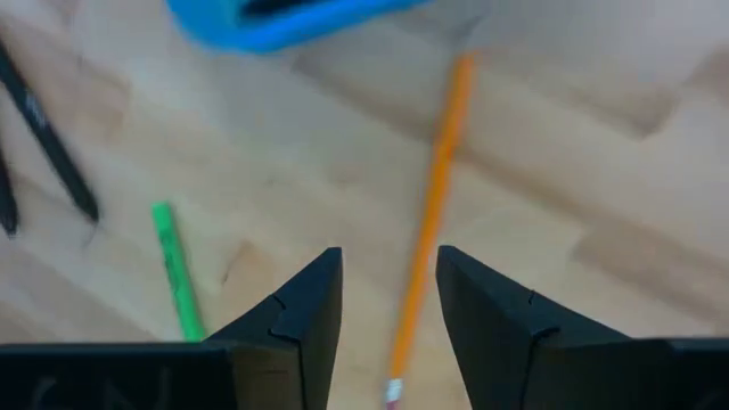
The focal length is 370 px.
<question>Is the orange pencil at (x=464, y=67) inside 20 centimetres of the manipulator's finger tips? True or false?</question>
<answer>true</answer>
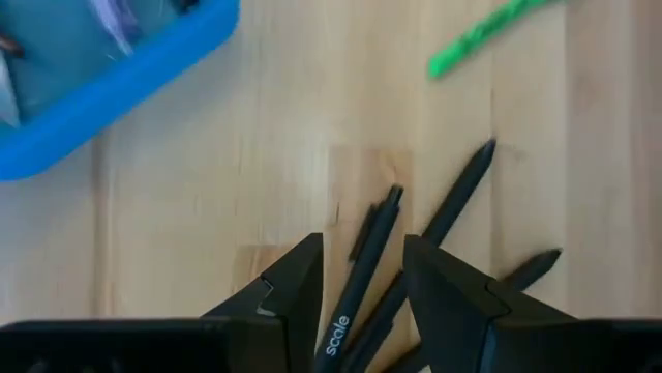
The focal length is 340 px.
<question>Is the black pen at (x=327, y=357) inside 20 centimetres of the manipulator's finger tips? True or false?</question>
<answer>true</answer>
